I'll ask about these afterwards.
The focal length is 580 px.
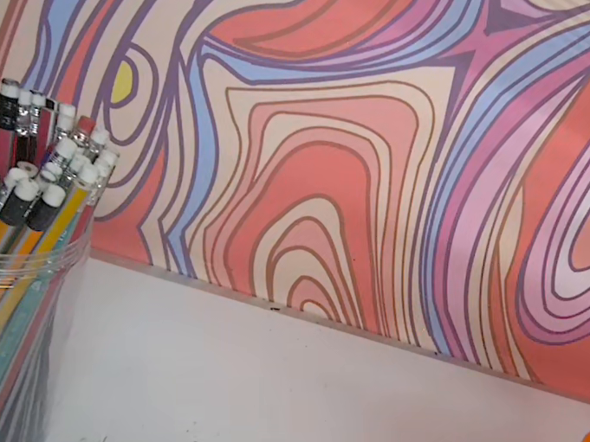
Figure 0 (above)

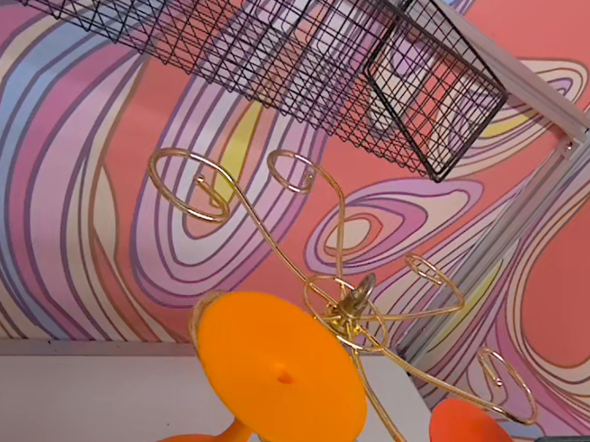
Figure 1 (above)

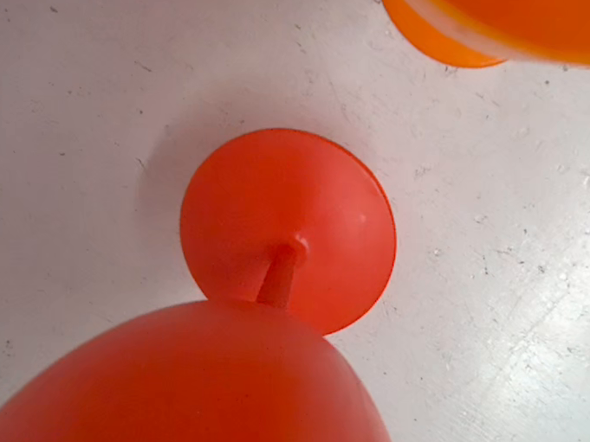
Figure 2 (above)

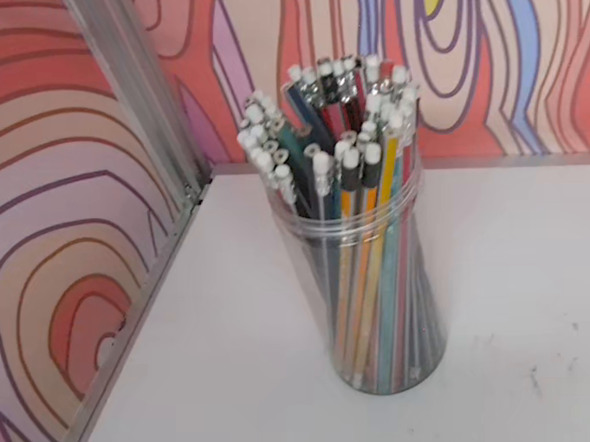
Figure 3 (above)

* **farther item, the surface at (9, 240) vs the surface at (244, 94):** the surface at (244, 94)
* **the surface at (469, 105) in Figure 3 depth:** 52 cm
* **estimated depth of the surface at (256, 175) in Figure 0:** 54 cm
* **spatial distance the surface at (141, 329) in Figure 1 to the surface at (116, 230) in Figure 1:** 14 cm
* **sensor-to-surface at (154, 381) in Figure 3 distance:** 44 cm
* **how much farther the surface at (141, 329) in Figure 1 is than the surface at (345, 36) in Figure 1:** 13 cm
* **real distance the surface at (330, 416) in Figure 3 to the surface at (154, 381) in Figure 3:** 14 cm
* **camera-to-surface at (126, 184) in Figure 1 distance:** 60 cm
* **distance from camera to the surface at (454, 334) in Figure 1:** 94 cm
